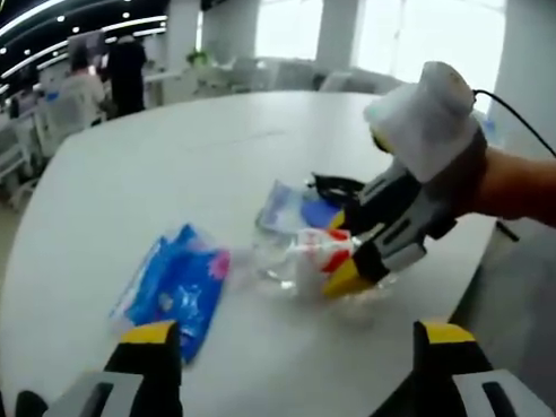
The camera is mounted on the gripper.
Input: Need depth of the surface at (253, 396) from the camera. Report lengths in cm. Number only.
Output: 15.3
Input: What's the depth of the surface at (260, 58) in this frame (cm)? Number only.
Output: 387.2
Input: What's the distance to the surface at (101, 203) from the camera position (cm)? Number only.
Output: 35.1
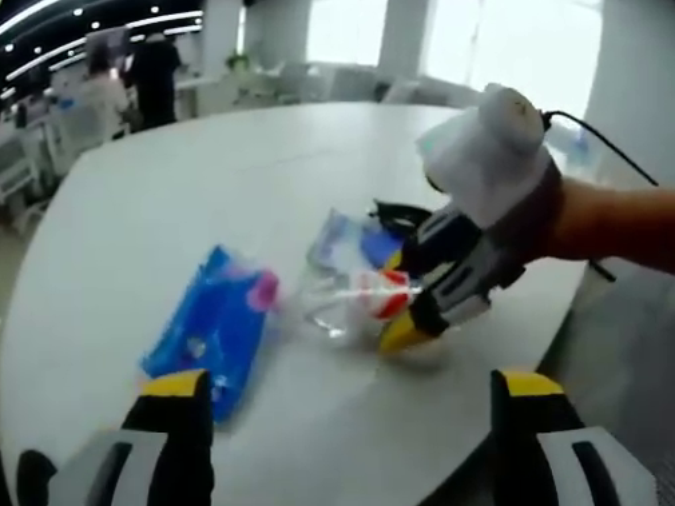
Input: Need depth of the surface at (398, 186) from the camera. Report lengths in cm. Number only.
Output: 51.2
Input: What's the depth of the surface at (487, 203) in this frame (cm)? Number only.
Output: 13.7
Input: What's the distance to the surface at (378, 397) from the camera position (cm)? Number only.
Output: 20.6
